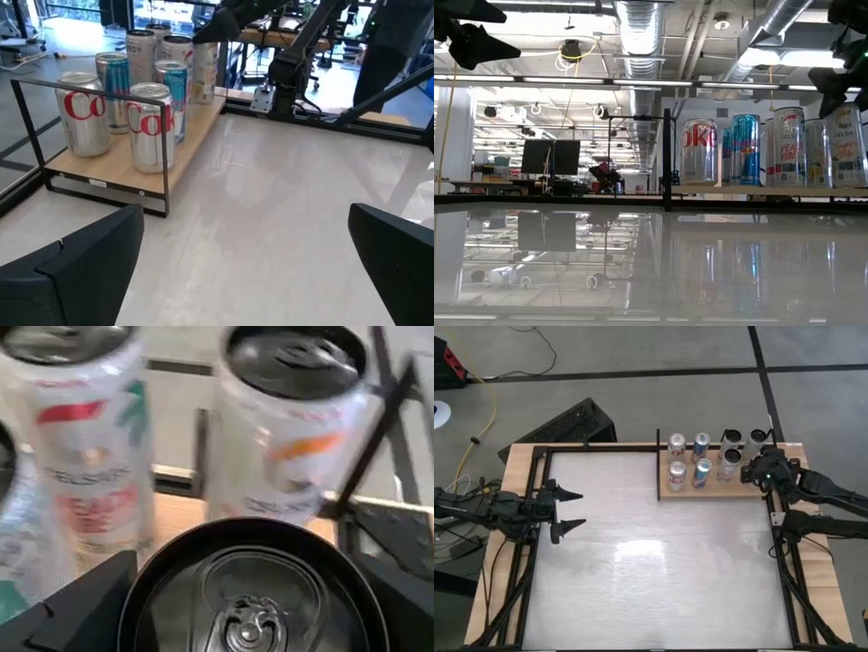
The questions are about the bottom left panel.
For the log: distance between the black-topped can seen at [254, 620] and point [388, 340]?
I'd say 83.8 in.
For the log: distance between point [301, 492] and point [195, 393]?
I'd say 60.1 in.
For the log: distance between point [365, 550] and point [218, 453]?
I'd say 7.4 in.
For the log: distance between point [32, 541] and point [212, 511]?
I'd say 4.0 in.
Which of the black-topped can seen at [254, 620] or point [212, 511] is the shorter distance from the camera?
Should be the black-topped can seen at [254, 620].
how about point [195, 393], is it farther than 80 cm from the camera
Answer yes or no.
Yes
